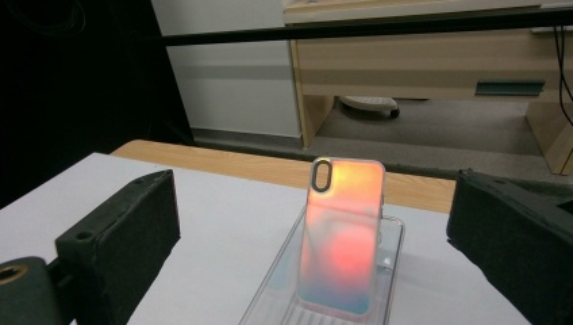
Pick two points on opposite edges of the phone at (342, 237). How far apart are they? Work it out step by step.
Physical size ≈ 7.1 cm
Opposite edges: (303, 233), (377, 241)
Size in pixels = √((377 − 303)² + (241 − 233)²) = 74 px
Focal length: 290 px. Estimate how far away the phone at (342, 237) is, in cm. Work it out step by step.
Depth = focal length × physical size / size in pixels = 290 × 7.1 / 74 = 27.8 cm
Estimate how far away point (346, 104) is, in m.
1.93
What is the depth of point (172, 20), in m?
1.53
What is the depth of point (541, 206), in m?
0.07
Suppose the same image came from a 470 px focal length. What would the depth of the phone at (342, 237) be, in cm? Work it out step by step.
Depth = focal length × physical size / size in pixels = 470 × 7.1 / 74 = 45.1 cm
